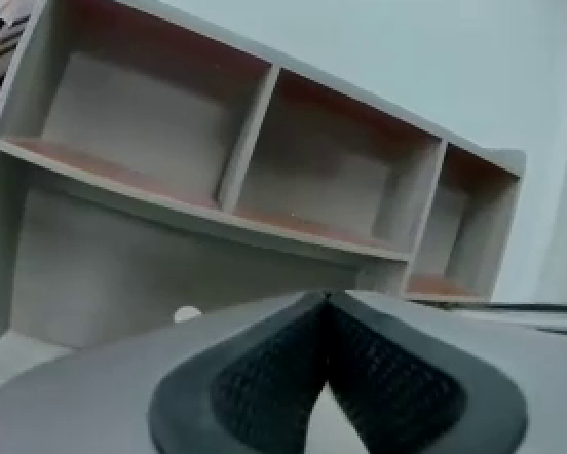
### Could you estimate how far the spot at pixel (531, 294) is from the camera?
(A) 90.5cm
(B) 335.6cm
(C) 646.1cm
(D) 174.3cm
A

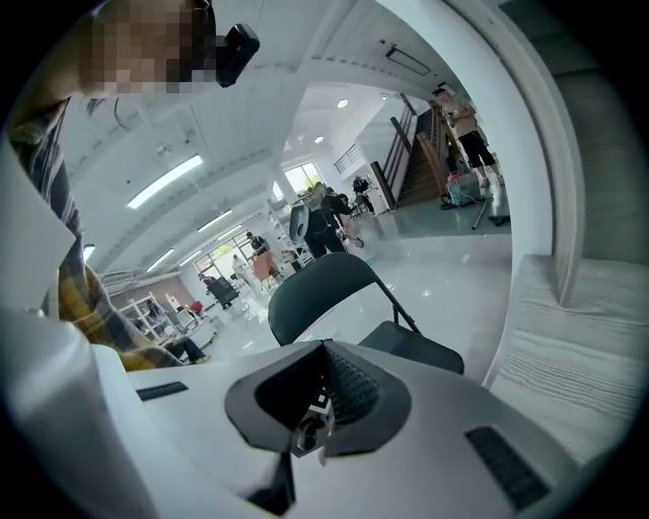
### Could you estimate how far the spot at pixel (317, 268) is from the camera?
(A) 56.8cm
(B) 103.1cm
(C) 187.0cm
A

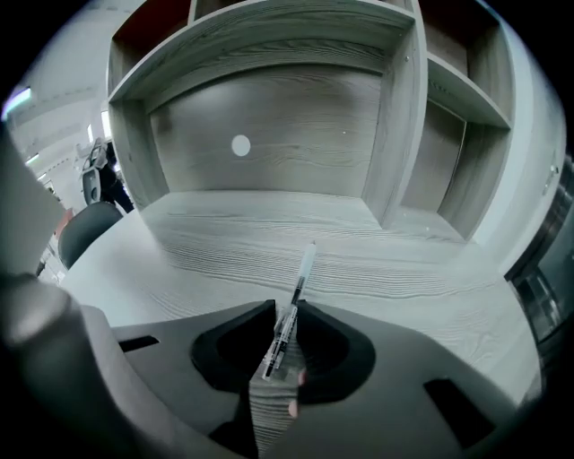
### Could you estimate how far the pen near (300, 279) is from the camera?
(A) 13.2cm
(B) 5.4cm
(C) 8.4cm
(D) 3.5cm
A

